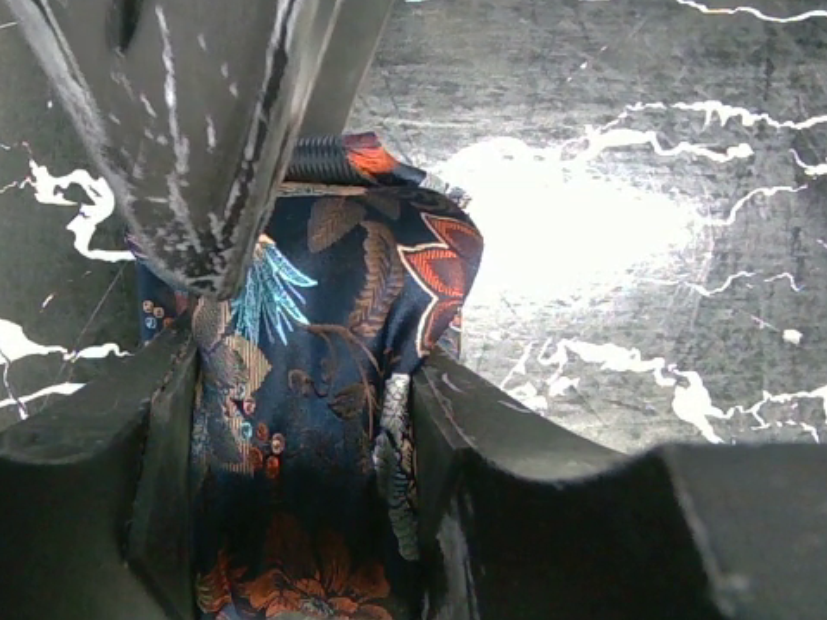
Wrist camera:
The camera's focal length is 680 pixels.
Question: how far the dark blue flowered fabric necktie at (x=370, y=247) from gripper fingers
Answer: ~44 mm.

